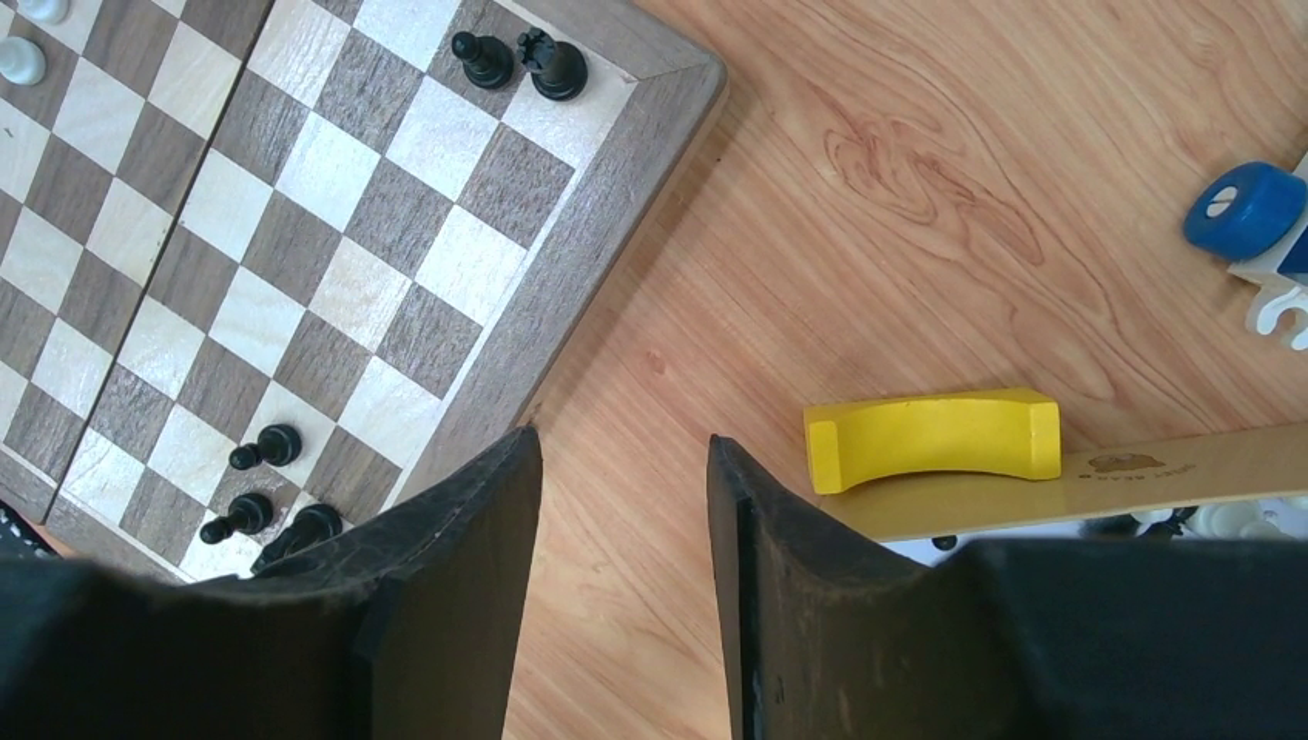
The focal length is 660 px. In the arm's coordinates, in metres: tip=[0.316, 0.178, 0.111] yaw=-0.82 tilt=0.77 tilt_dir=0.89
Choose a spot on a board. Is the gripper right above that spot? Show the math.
Board: pixel (415, 207)
Spot straight below the gripper: (668, 385)
Offset right in the image ≈ -0.082 m
Offset up in the image ≈ 0.063 m
Image right, in the arm's axes = (cos(yaw), sin(yaw)) = (cos(-0.82), sin(-0.82)) = (0.682, -0.731)
Image up, in the arm's axes = (-sin(yaw), cos(yaw)) = (0.731, 0.682)
Move = offset right × image right + offset up × image up = -0.082 × (0.682, -0.731) + 0.063 × (0.731, 0.682) = (-0.010, 0.103) m
New position = tip + move = (0.316, 0.178) + (-0.010, 0.103) = (0.306, 0.281) m
Length of the move = √((-0.010)² + 0.103²) = 0.103 m
Lined up (within 0.02 m)? 0.103 ≥ 0.02, so no
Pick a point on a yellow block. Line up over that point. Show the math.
Yellow block: pixel (978, 430)
Spot straight below the gripper: (668, 385)
Offset right in the image ≈ 0.103 m
Offset up in the image ≈ -0.011 m
Image right, in the arm's axes = (cos(yaw), sin(yaw)) = (cos(-0.82), sin(-0.82)) = (0.682, -0.731)
Image up, in the arm's axes = (-sin(yaw), cos(yaw)) = (0.731, 0.682)
Move = offset right × image right + offset up × image up = 0.103 × (0.682, -0.731) + (-0.011) × (0.731, 0.682) = (0.062, -0.083) m
New position = tip + move = (0.316, 0.178) + (0.062, -0.083) = (0.378, 0.095) m
Length of the move = √(0.062² + (-0.083)²) = 0.104 m
Lined up before moving (within 0.02 m)? 0.104 ≥ 0.02, so no
